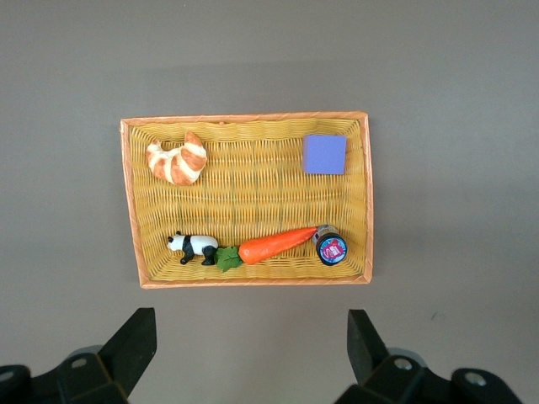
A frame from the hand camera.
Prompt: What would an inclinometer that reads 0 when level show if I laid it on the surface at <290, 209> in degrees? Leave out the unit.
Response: 2

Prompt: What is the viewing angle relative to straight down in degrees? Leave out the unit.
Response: 7

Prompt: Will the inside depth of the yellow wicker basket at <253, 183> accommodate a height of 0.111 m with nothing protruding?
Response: nope

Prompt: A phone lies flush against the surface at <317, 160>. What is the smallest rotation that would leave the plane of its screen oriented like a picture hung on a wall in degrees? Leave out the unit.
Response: 88

